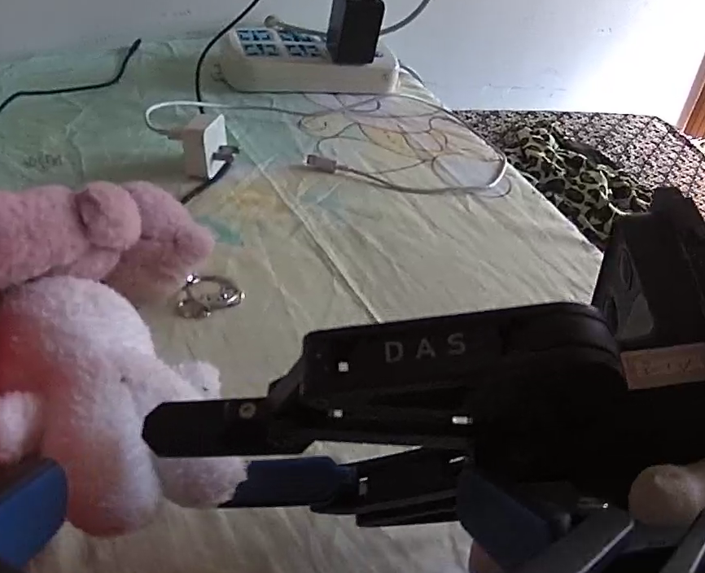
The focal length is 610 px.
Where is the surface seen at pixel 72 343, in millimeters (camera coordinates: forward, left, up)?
(204, 102, -20)

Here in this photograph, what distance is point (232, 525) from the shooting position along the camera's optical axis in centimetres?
23.3

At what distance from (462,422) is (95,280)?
17.9 centimetres

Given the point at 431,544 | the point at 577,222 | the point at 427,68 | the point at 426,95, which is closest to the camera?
the point at 431,544

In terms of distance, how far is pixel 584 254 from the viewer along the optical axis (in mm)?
433

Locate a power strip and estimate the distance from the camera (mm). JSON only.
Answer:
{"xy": [308, 63], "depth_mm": 519}

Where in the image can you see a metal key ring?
(206,299)

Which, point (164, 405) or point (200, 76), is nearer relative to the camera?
point (164, 405)

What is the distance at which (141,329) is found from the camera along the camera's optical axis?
23.8cm

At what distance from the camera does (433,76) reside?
2.661ft

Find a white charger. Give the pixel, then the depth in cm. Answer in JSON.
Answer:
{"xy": [206, 144], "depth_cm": 38.9}

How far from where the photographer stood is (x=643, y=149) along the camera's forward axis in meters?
0.946

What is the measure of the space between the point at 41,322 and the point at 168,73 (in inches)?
15.44

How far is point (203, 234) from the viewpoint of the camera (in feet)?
0.964

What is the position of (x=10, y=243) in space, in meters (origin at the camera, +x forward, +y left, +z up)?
(0.190, 0.120, 0.016)

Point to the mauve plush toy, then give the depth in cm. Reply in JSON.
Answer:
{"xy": [72, 234], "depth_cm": 22.0}

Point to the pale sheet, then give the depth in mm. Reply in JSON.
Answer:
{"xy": [413, 266], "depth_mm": 381}

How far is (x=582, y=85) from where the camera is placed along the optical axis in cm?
96.9

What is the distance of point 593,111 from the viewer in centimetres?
101.7

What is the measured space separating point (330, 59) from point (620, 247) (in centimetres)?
40.3

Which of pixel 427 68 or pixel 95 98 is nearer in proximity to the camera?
pixel 95 98

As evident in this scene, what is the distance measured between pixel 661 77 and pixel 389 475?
3.813ft
